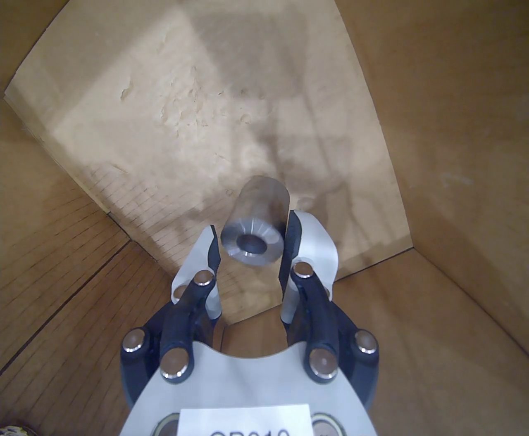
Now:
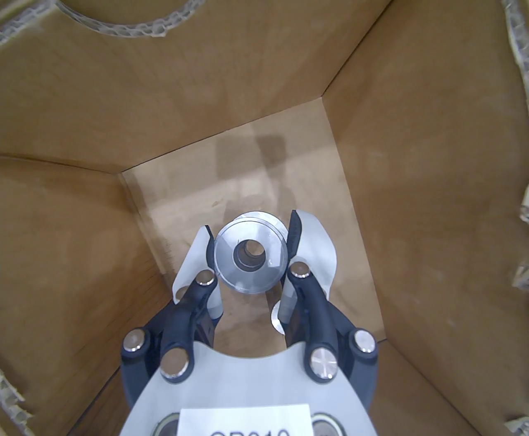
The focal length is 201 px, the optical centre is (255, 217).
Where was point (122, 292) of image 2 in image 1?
[39, 240]
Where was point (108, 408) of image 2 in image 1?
[39, 369]
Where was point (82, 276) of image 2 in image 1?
out of view
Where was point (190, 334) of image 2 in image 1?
on the gripper
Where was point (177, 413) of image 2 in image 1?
on the gripper
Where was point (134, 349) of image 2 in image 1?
on the gripper
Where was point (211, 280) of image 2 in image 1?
on the gripper
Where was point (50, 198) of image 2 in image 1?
out of view
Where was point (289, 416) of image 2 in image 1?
on the gripper
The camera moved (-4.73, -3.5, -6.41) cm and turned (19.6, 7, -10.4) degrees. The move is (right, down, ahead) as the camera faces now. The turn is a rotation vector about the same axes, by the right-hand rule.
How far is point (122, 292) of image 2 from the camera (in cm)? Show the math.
In image 1: (39, 240)
Lens distortion: too large to triangulate
Depth by eye ≈ 16.1 cm
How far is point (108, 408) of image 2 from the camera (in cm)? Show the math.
In image 1: (39, 369)
Lens distortion: too large to triangulate
Depth by eye ≈ 11.7 cm
